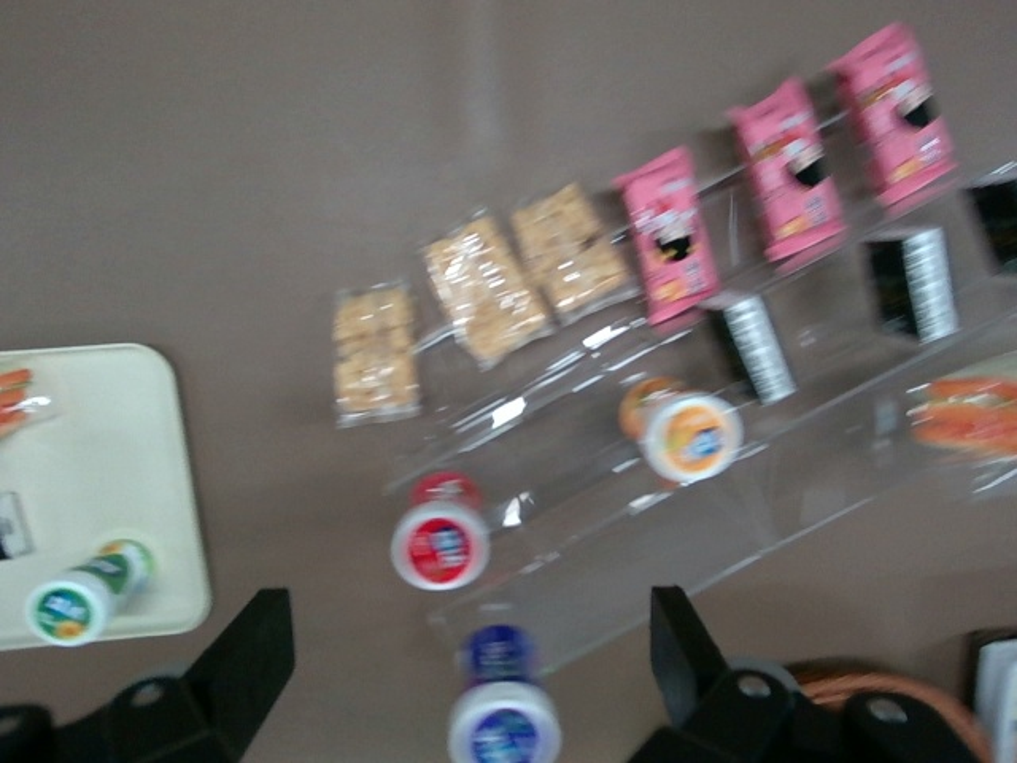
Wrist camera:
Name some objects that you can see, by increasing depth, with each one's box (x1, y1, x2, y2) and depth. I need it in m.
- pink snack packet: [829, 24, 955, 207], 0.455 m
- pink snack packet: [728, 78, 844, 261], 0.457 m
- pink snack packet: [613, 148, 720, 324], 0.462 m
- clear cracker packet: [332, 285, 421, 426], 0.483 m
- clear cracker packet: [512, 183, 637, 324], 0.486 m
- clear cracker packet: [424, 215, 551, 369], 0.490 m
- white tray: [0, 343, 211, 650], 0.532 m
- clear acrylic display stand: [388, 119, 1017, 671], 0.568 m

